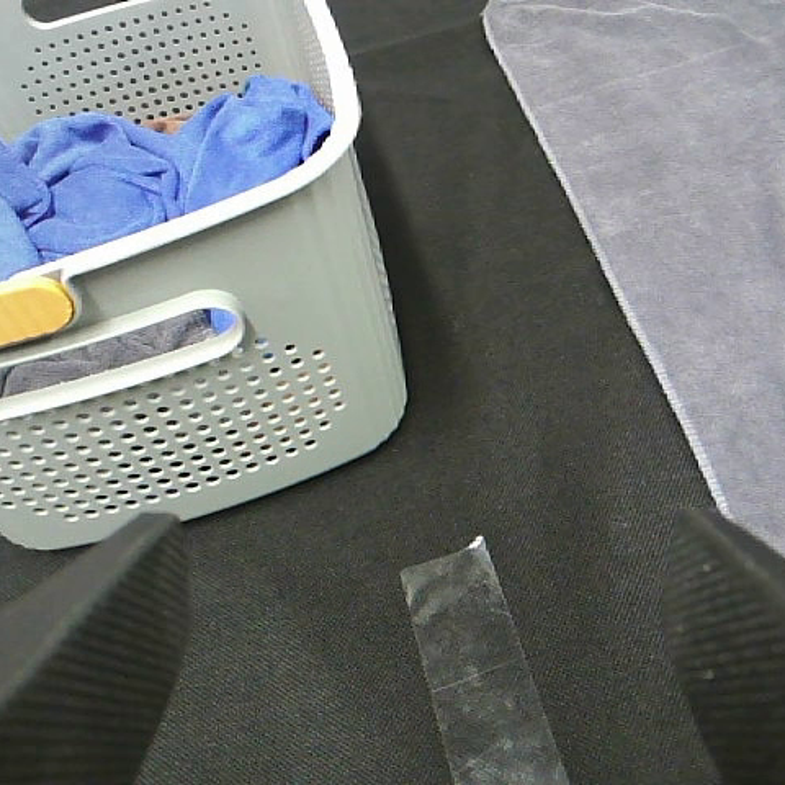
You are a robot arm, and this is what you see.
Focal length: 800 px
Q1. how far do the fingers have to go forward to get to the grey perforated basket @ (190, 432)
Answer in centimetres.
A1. Still 23.4 centimetres.

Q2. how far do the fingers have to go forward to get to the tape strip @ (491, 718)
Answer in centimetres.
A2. Still 16.7 centimetres.

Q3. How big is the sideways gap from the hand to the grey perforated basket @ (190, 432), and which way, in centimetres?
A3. Maybe 10.4 centimetres to the left.

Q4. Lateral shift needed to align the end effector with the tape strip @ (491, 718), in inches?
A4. Roughly 1.2 inches to the right.

